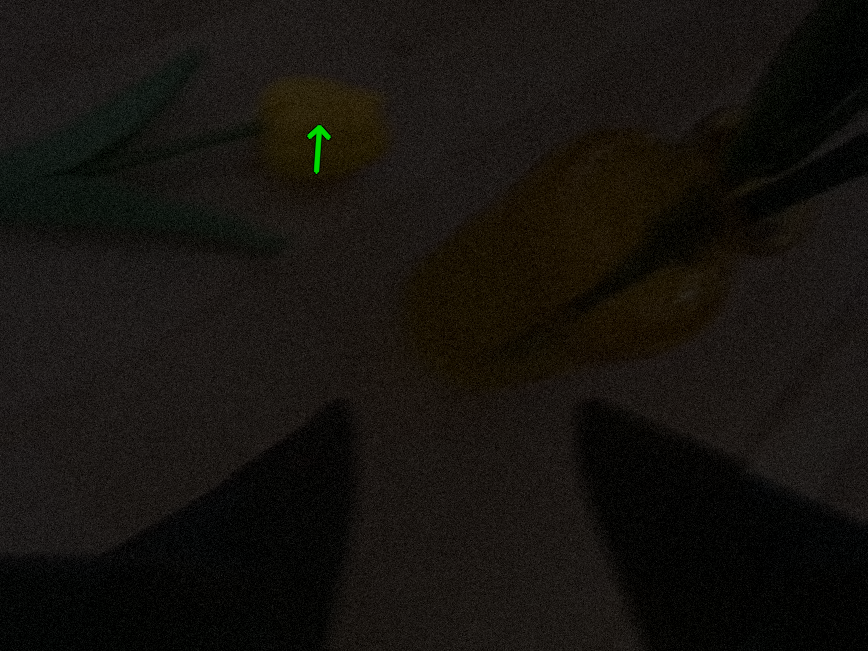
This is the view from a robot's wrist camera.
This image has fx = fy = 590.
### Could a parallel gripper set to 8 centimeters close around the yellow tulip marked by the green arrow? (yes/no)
yes

